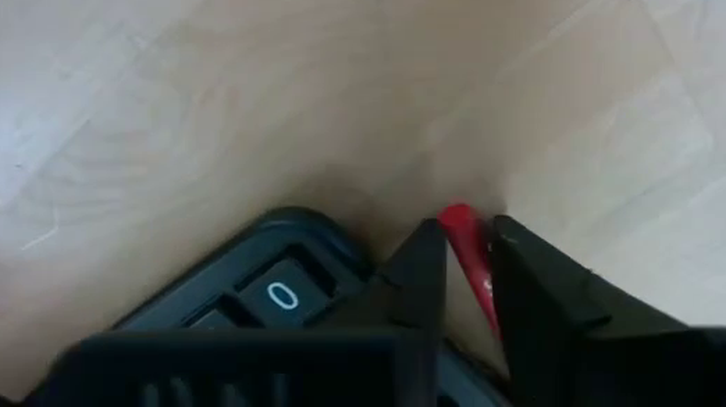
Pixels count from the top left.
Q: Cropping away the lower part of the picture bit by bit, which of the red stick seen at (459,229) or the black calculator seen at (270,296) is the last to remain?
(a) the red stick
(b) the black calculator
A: (a)
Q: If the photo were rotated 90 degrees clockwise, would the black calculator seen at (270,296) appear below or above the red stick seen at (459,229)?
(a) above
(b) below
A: (a)
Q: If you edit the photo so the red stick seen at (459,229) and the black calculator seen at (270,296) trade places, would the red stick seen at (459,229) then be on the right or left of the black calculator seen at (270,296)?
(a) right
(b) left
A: (b)
